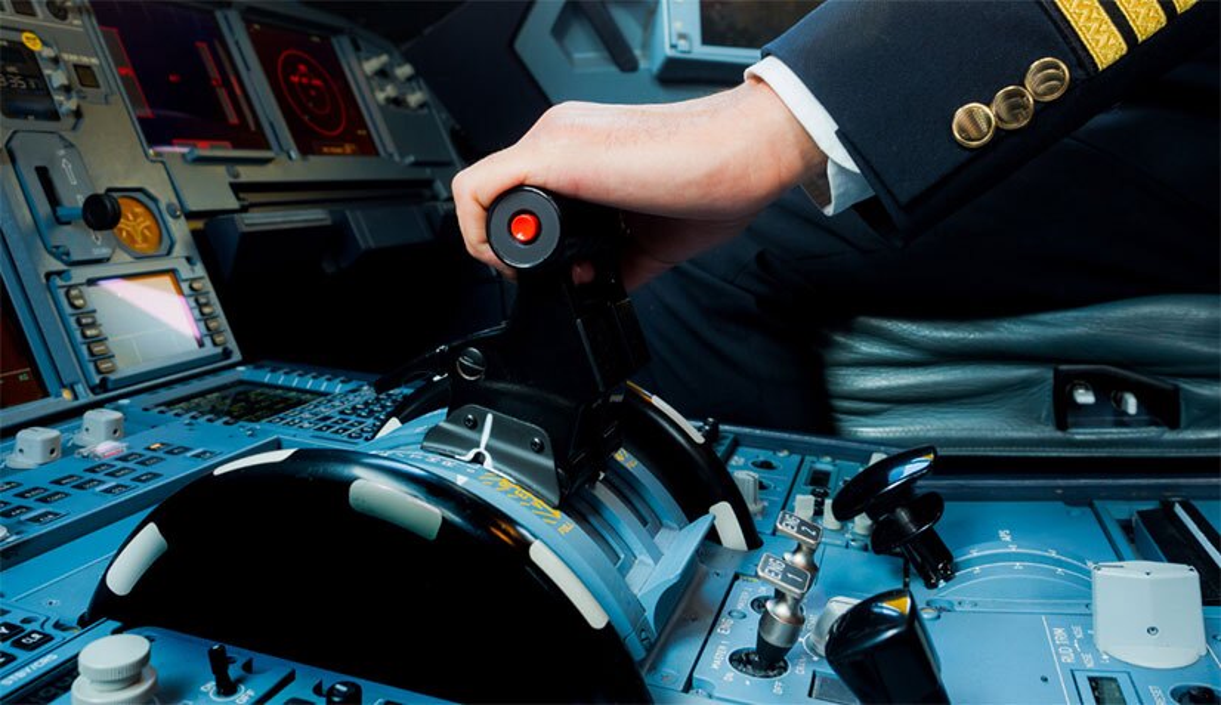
Operator: What's the camera's distance to the black knob at pixel (900, 512)? Report lengths in centimeters. Digits only.
Robot: 62.4
Operator: What's the camera's distance to the metal lever at pixel (781, 608)? Report lengths in centimeters. Digits only.
Robot: 53.6
Operator: What's the camera's distance to the white shirt cuff? Report lengths in centimeters. Digits only.
Robot: 54.6
Operator: What's the camera's distance to the surface at (8, 566)? Report lengths in centimeters. Digits only.
Robot: 61.4
